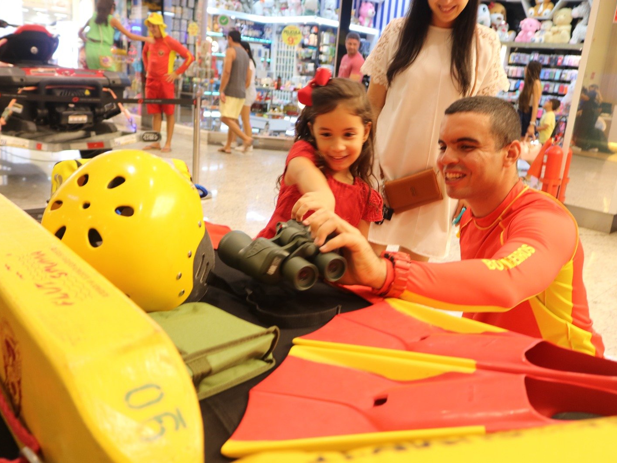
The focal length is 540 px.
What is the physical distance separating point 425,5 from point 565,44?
27.7ft

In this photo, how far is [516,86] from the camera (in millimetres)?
10467

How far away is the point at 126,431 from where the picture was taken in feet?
1.64

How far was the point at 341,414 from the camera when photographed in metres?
0.75

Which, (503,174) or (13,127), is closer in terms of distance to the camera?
(503,174)

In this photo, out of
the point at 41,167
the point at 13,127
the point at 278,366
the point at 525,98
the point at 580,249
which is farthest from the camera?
the point at 525,98

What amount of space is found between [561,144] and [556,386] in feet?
18.7

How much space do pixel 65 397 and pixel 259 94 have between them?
9.32 m

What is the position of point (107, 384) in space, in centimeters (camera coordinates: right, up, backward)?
(-19, -15, -52)

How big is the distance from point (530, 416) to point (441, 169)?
3.00 ft

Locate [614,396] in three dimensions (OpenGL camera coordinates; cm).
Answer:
(44, -24, -77)

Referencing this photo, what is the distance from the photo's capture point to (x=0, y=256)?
2.48 feet

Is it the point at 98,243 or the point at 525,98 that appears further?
the point at 525,98

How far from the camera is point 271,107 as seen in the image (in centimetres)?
942

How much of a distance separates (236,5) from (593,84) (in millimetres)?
6023

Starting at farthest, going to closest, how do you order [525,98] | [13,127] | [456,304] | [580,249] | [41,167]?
[525,98] → [41,167] → [13,127] → [580,249] → [456,304]

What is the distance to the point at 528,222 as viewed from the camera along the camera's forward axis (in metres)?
1.30

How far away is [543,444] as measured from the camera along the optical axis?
582 mm

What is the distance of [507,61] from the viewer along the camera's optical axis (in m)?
10.3

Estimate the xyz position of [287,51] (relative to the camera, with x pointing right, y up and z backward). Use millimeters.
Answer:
(-359, 3060, -9198)

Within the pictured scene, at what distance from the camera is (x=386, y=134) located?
2.22 meters

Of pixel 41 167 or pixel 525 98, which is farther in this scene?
pixel 525 98

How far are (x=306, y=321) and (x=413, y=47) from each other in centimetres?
140
